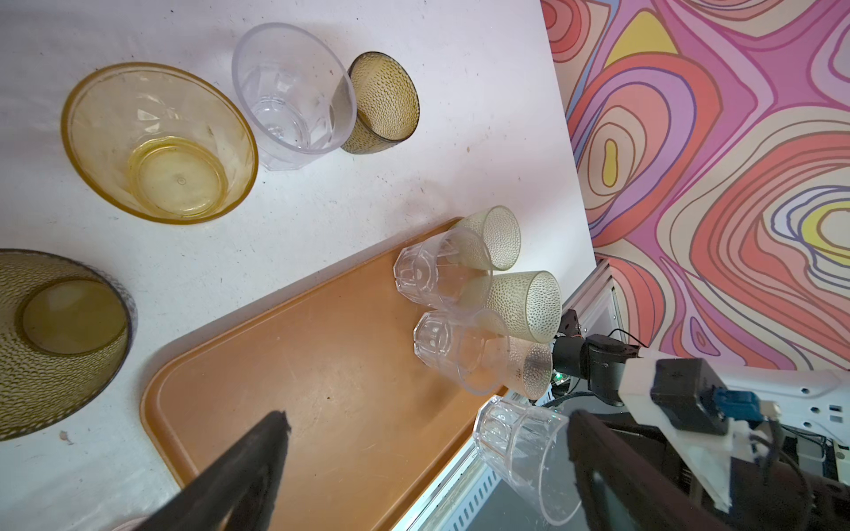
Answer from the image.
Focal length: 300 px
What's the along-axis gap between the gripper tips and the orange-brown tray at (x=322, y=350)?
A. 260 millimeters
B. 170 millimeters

B

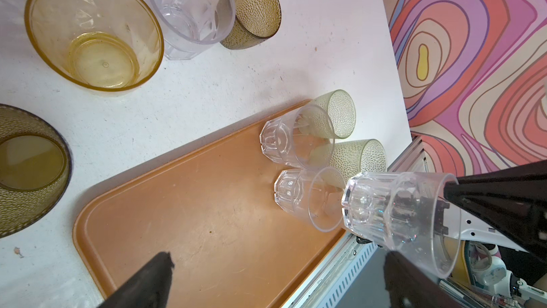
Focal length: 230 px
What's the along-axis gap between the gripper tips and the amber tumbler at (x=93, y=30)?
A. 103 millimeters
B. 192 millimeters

B

